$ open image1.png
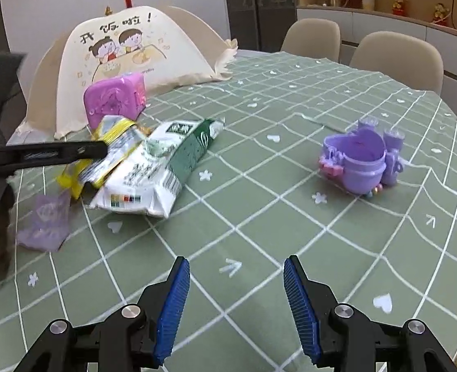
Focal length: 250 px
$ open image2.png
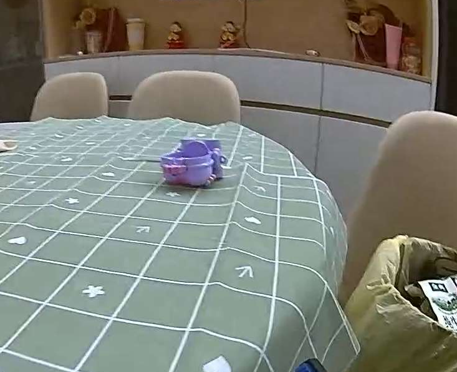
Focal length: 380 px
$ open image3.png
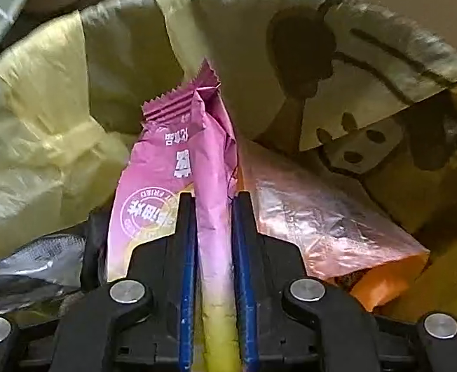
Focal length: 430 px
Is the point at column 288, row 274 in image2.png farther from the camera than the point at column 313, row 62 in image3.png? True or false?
True.
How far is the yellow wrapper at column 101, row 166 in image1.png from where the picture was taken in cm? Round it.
Approx. 23 cm.
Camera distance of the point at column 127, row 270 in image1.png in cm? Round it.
Approx. 17 cm.
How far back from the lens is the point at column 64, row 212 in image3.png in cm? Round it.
Approx. 16 cm.
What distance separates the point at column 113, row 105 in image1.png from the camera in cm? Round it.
Approx. 35 cm.
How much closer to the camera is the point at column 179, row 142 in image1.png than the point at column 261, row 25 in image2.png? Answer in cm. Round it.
136 cm.
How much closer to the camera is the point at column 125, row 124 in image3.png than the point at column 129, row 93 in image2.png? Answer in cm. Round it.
141 cm.
